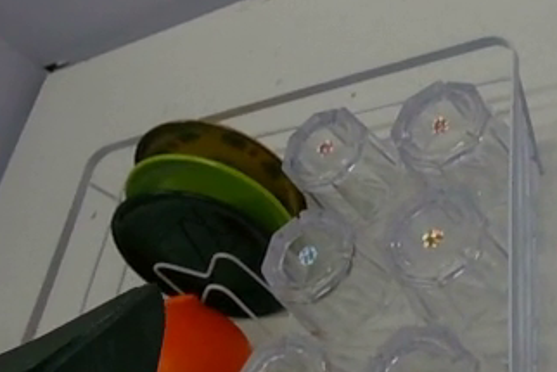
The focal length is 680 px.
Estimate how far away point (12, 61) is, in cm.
102.4
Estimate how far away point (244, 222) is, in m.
0.483
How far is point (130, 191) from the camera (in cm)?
51.5
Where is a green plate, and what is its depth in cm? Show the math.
Location: (168, 172)
Endpoints: (134, 169), (280, 205)
Span in pixels = √((280 - 134)² + (205 - 169)²) = 150 px
Real span ≈ 11.6 cm
Distance from the camera = focal length · real span / span in pixels = 680 · 11.6 / 150 = 52.6 cm
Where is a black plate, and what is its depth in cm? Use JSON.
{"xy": [175, 227], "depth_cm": 50.3}
